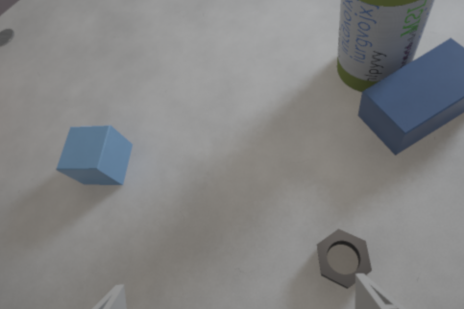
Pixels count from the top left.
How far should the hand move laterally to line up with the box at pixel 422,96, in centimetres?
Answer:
right by 10.5 cm
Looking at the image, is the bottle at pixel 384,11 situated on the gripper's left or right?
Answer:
right
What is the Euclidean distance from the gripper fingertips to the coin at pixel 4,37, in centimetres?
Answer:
38.2 cm
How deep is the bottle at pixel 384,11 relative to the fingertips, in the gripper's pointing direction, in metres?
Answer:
0.070 m
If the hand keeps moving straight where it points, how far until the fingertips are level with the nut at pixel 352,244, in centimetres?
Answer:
6.4 cm
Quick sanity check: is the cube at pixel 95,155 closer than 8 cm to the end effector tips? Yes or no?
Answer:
no
